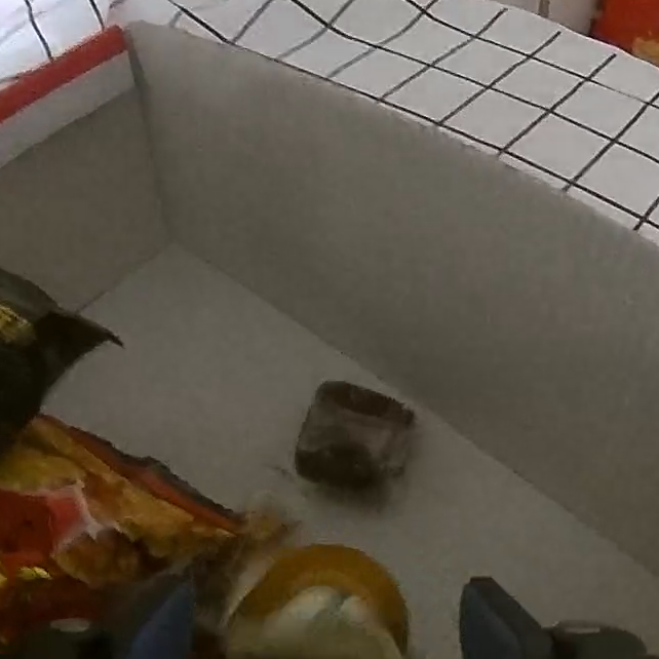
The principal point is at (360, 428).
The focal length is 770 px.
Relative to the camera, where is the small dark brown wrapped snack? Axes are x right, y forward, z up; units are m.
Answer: 0.006, 0.230, -0.005
